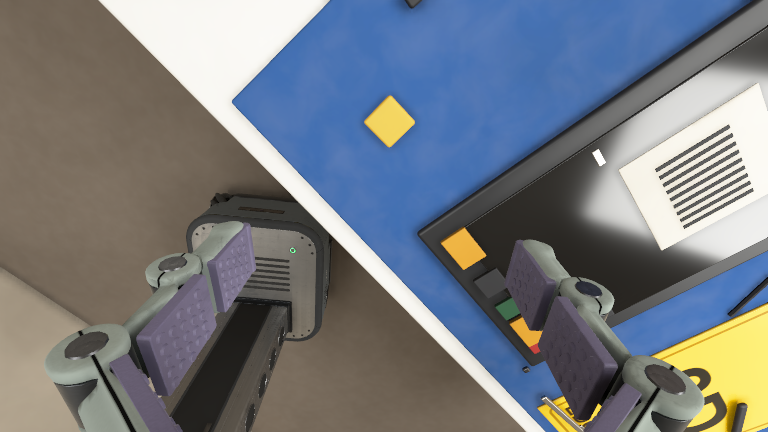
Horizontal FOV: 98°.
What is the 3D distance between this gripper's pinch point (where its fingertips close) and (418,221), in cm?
27.1

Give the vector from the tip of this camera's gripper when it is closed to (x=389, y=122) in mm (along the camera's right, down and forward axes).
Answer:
(7, -114, 212)

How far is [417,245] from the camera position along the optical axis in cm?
42.1

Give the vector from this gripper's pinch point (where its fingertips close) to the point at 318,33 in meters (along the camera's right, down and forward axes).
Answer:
(-0.063, -0.192, 0.183)

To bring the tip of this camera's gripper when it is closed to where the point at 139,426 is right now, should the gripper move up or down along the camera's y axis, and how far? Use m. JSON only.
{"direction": "down", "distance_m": 0.024}

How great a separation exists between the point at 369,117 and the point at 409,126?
4.3 cm

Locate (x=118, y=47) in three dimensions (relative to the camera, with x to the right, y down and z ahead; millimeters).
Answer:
(-797, -506, 1001)

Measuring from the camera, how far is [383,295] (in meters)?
1.38

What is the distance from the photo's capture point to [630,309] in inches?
17.65

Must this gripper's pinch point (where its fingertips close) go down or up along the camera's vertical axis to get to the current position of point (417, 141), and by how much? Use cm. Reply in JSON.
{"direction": "up", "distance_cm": 9.7}

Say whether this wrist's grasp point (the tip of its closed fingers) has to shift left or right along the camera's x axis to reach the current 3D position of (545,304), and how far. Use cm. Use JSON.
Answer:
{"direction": "right", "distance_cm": 5.6}

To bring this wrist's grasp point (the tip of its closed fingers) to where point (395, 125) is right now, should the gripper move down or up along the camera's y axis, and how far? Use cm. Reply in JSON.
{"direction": "up", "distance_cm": 11.1}

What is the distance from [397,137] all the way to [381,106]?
3.6cm

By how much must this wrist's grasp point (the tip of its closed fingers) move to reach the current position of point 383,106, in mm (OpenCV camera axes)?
(0, -129, 205)

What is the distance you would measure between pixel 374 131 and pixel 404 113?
0.120ft

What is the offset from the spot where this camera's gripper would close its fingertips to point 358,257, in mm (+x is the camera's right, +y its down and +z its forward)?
(-33, 39, 298)

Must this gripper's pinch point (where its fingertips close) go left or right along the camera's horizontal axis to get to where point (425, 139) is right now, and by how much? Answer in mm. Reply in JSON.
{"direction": "right", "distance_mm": 46}

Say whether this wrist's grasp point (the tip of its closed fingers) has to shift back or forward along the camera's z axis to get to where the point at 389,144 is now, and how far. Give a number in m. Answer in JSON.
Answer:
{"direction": "forward", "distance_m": 0.222}

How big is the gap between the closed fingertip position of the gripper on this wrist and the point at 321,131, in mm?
256

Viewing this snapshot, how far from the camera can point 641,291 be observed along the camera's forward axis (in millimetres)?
432
